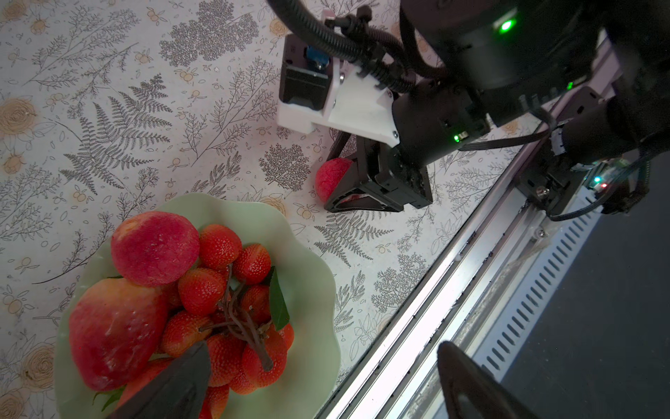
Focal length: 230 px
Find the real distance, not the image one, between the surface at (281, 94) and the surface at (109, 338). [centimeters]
About 19.3 cm.
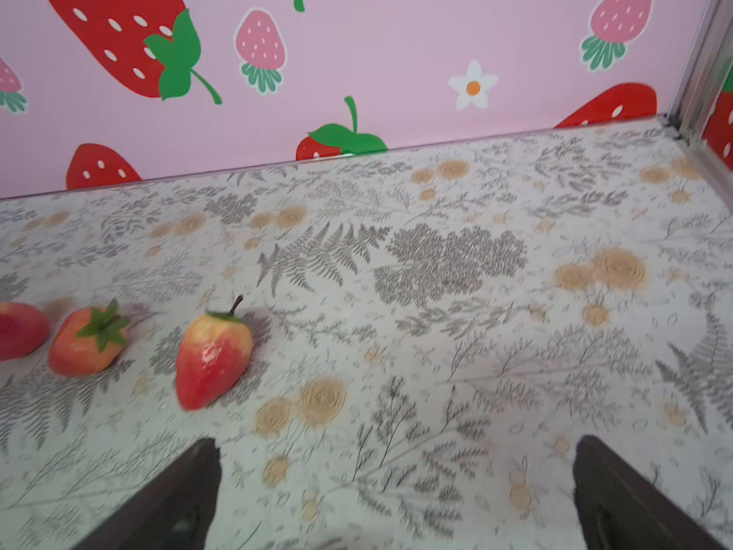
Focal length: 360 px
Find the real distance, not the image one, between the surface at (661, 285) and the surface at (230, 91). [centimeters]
About 56.2 cm.
